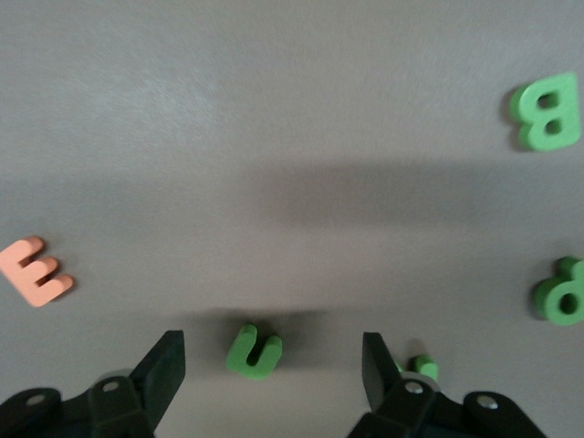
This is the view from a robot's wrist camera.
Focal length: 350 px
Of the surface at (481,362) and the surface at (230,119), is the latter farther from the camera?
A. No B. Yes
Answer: A. No
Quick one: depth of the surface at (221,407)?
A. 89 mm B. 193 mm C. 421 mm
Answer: B. 193 mm
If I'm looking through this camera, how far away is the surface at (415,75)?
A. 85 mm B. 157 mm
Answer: B. 157 mm
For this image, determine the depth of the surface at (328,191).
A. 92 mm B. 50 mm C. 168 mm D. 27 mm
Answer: C. 168 mm
